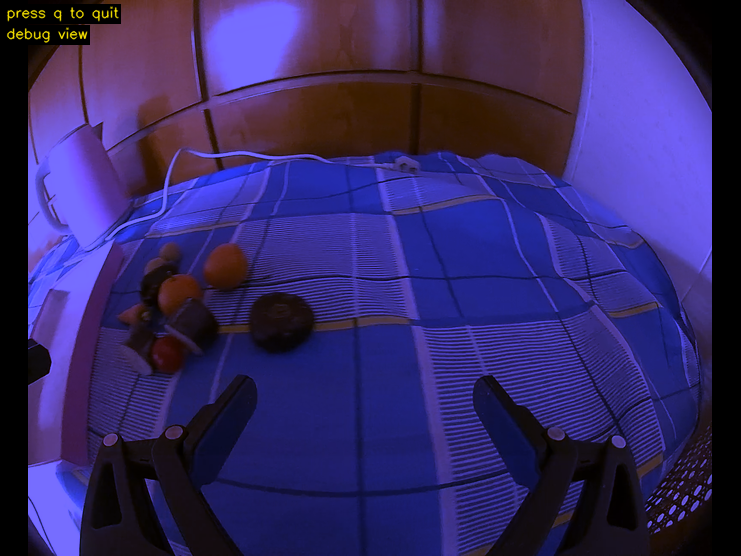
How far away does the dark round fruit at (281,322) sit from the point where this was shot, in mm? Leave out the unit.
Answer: 157
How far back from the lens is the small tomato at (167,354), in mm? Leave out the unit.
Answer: 139
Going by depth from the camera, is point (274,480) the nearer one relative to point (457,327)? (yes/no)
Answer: Yes
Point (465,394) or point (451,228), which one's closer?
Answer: point (465,394)
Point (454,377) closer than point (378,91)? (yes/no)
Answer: Yes
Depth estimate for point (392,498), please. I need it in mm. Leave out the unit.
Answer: 100
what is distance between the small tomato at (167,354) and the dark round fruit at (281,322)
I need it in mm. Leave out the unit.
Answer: 88
